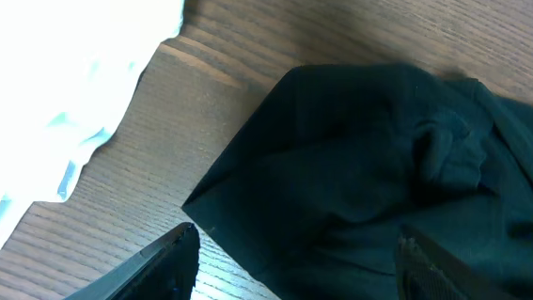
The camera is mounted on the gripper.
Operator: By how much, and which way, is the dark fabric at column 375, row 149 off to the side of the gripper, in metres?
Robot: 0.057 m right
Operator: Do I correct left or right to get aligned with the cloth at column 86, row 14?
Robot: left
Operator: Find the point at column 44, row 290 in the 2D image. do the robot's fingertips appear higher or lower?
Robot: higher
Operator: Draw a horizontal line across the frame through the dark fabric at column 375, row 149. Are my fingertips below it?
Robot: yep
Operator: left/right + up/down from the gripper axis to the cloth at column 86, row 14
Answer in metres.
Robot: 0.122 m left and 0.055 m up
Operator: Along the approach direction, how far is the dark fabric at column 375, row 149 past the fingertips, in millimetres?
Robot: 112 mm
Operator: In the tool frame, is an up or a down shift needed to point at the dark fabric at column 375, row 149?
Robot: down
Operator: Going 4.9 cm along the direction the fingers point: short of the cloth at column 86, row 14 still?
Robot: yep
